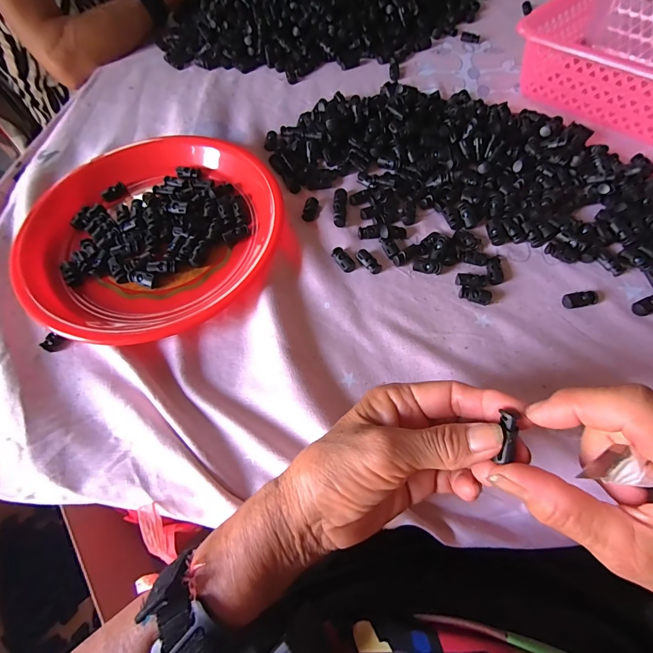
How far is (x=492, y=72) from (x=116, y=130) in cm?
51.3

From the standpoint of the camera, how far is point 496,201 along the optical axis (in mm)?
366

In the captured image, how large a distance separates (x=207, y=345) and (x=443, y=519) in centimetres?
23.3

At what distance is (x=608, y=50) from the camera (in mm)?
469

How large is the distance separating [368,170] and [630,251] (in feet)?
0.904

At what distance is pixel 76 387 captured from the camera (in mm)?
300

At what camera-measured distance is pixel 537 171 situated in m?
0.389

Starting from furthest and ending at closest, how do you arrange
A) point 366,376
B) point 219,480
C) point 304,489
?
point 366,376 → point 219,480 → point 304,489

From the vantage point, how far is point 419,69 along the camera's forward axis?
494mm

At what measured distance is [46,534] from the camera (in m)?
0.667

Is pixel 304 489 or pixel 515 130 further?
pixel 515 130

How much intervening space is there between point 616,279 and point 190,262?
0.408 meters

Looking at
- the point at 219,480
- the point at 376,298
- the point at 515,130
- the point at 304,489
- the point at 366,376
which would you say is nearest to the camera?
the point at 304,489

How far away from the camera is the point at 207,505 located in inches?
10.44

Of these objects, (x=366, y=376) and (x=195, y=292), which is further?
(x=195, y=292)

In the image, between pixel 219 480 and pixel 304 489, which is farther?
pixel 219 480

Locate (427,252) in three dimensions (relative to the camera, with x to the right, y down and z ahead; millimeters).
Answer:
(101, -74, 346)

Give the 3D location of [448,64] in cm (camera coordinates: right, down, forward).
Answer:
(17.5, -37.5, 49.6)

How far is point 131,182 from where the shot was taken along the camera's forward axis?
0.398m

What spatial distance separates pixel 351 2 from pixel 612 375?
0.580 meters

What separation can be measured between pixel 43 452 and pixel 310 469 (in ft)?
0.726

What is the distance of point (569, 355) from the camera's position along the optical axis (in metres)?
0.298

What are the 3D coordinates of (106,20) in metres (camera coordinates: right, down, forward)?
(-0.319, -0.444, 0.505)
